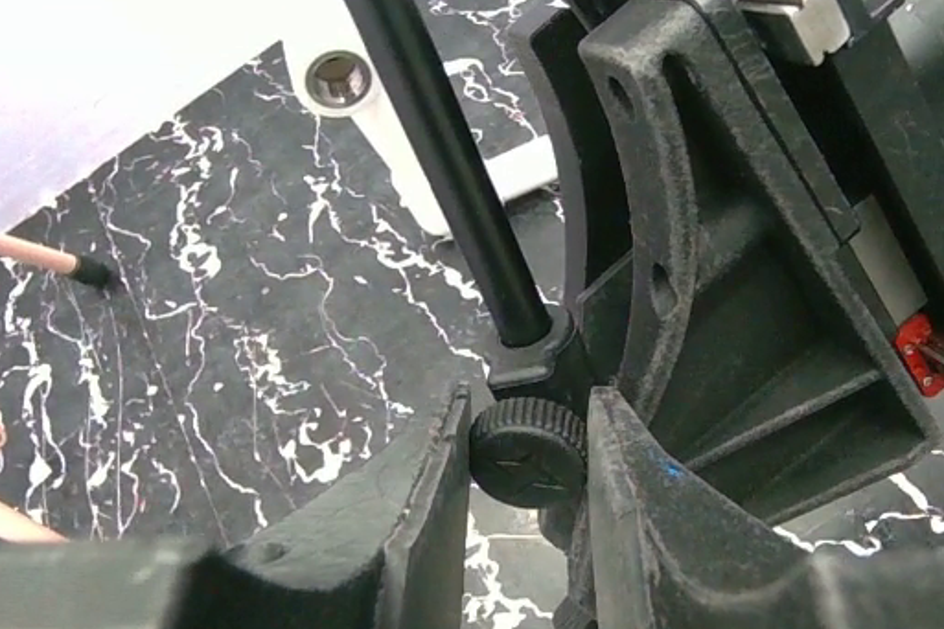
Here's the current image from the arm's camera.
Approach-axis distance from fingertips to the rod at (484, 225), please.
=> 0.6 inches
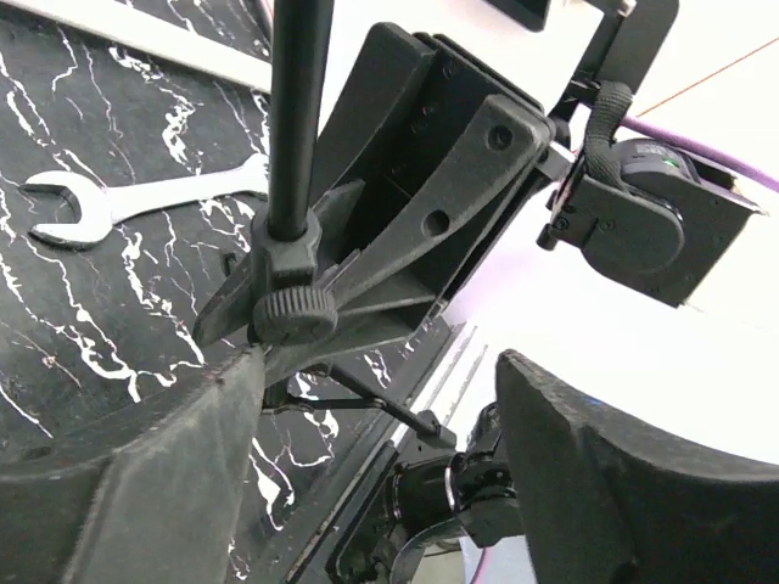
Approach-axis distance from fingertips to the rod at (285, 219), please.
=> 0.7 inches
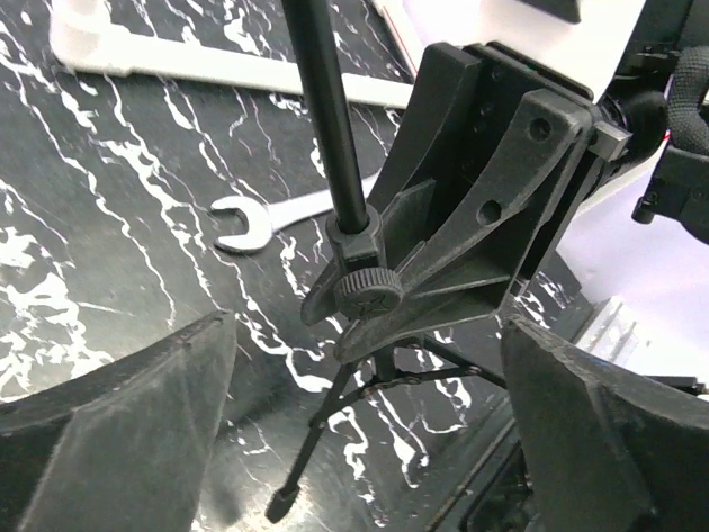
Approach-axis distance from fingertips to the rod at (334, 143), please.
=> 1.0 inches
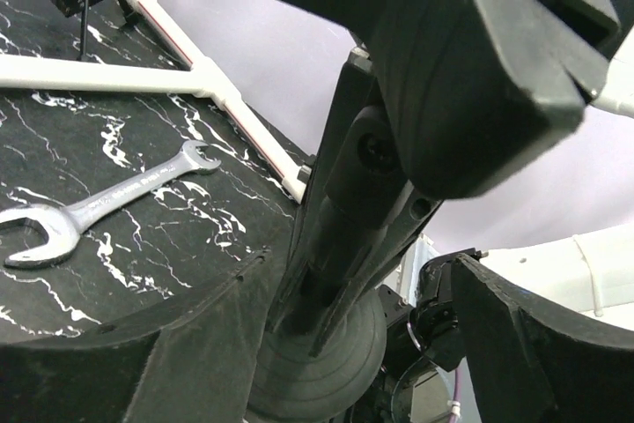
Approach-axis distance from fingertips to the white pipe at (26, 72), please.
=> 8.2 inches
